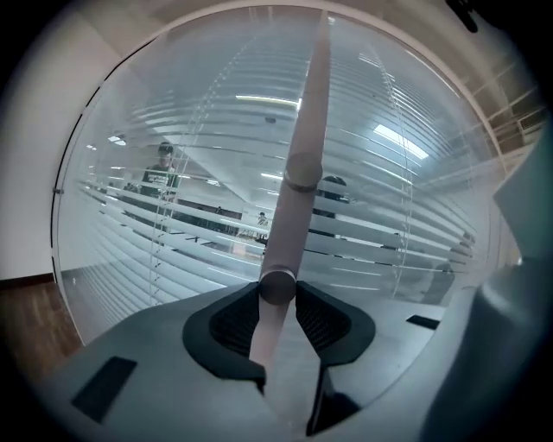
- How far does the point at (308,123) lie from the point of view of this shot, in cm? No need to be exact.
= 11
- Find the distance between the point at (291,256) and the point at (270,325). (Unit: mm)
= 72
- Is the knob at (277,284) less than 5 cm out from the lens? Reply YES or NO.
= NO
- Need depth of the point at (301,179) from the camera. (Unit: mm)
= 105
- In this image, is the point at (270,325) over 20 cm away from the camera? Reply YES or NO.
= NO
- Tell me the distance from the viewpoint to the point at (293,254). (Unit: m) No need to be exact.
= 0.11
